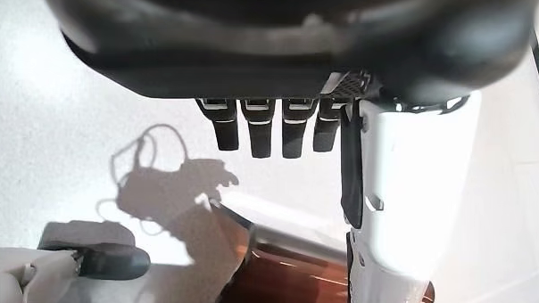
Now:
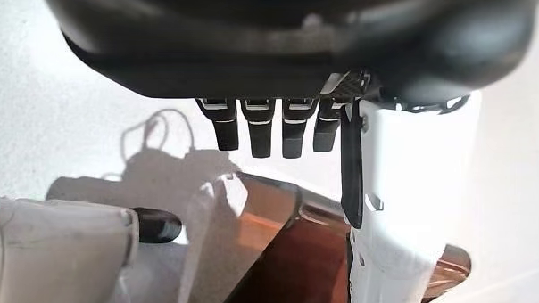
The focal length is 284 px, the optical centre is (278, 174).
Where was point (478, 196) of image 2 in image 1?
[457, 215]
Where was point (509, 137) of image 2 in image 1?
[485, 156]
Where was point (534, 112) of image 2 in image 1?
[509, 131]
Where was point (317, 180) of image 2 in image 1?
[294, 205]
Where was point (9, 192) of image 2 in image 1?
out of view
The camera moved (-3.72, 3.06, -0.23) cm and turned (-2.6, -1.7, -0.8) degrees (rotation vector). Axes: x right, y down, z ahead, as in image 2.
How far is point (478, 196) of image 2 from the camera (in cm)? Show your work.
Same point in image 1: (457, 215)
Lens distortion: small
Corrected for the turn = (457, 215) rotated by (2.6, 1.7, 0.8) degrees = (467, 205)
Shift in x = 467 − 478 = -11 px
Pixels from centre = 467 − 278 = 189 px
Depth = (focal length × move right − pixels from centre × move ahead) ÷ shift = (284 × (-3.72) − 189 × (-0.23)) ÷ (-11) = (-1056.48 − (-43.47)) ÷ (-11) = -1013.01 ÷ (-11) = 92.1 cm
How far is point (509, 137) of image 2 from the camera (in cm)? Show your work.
Same point in image 1: (485, 156)
Lens distortion: small
Corrected for the turn = (485, 156) rotated by (2.6, 1.7, 0.8) degrees = (499, 145)
Shift in x = 499 − 509 = -10 px
Pixels from centre = 499 − 278 = 221 px
Depth = (focal length × move right − pixels from centre × move ahead) ÷ shift = (284 × (-3.72) − 221 × (-0.23)) ÷ (-10) = (-1056.48 − (-50.83)) ÷ (-10) = -1005.65 ÷ (-10) = 100.6 cm
